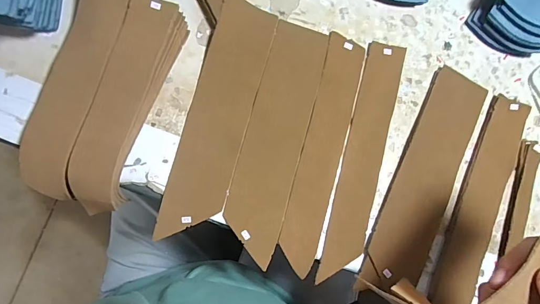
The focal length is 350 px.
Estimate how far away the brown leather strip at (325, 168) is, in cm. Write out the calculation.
Edges: (350, 39), (292, 269)
Real size ~ 22.8 cm
Apparent size = sqrt((350 - 292)**2 + (269 - 39)**2) = 237 px
Distance from the camera = focal length * real size / apparent size = 350 * 22.8 / 237 = 33.7 cm
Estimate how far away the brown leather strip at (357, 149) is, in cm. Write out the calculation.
Edges: (386, 44), (336, 272)
Real size ~ 22.7 cm
Apparent size = sqrt((386 - 336)**2 + (272 - 44)**2) = 233 px
Distance from the camera = focal length * real size / apparent size = 350 * 22.7 / 233 = 34.1 cm
